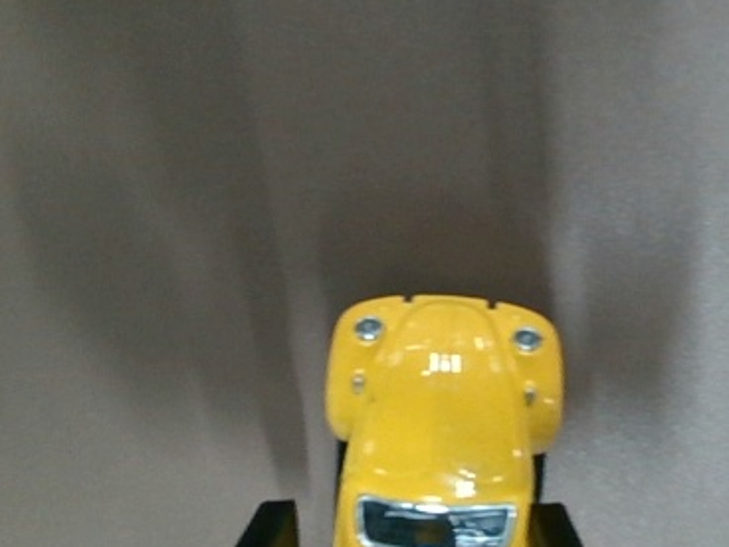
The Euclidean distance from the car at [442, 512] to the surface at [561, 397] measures 4.0 cm.
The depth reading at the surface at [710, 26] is 13.6 cm.
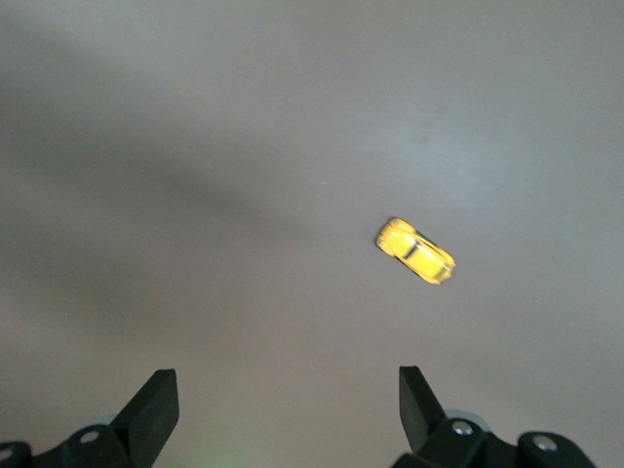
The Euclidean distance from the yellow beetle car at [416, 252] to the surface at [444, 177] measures 10.4 cm.
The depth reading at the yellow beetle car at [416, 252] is 47.7 cm.
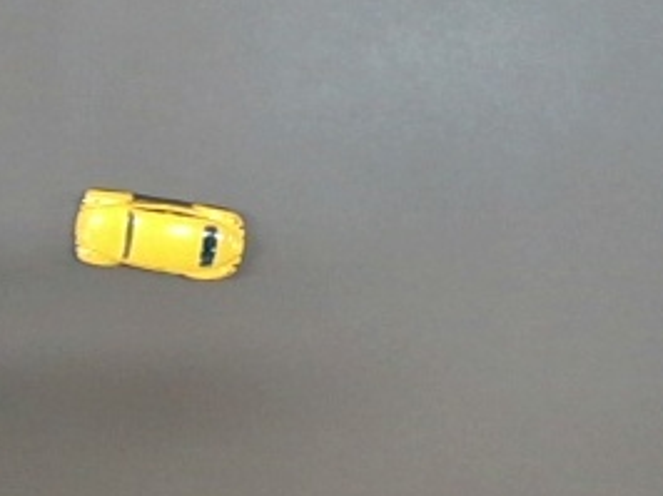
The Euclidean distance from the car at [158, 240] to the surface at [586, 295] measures 27.8 cm.
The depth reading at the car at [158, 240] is 58.4 cm.
